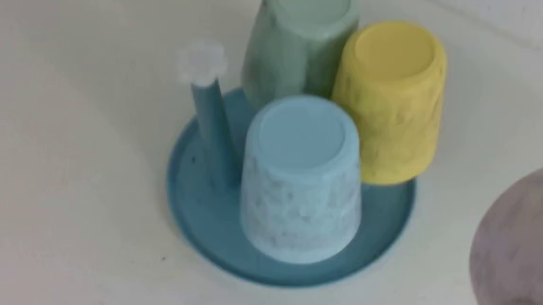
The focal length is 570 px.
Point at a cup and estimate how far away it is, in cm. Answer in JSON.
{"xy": [392, 69], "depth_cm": 32.2}
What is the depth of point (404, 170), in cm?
36.2
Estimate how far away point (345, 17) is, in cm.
34.1
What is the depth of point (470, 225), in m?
0.44
